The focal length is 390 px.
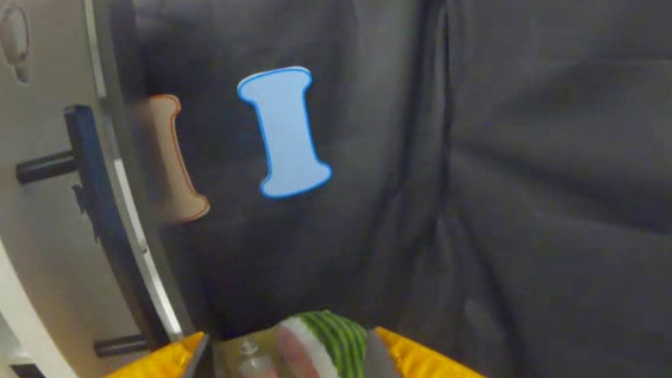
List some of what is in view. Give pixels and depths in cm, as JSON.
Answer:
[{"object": "watermelon slice", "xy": [331, 354], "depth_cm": 48.7}]

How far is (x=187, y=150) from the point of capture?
630 millimetres

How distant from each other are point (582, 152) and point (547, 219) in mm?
154

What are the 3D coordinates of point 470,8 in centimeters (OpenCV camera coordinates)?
(29.3, -41.5, 67.2)

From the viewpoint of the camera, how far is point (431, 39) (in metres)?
0.734

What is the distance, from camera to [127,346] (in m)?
0.131

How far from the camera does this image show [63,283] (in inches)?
4.49

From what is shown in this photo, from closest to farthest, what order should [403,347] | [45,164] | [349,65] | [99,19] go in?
1. [45,164]
2. [403,347]
3. [99,19]
4. [349,65]

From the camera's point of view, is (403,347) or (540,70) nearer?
(403,347)

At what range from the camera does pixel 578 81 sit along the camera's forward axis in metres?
0.515

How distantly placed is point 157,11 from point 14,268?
2.179ft

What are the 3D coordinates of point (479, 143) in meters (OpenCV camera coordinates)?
(0.292, -0.101, 0.722)

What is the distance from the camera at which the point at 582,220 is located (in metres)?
0.555

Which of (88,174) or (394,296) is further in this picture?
(394,296)

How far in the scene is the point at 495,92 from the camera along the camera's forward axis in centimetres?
67.2

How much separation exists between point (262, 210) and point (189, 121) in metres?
0.229

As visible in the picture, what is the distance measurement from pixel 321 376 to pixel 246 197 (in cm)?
38.0

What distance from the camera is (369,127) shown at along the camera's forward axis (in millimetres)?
725
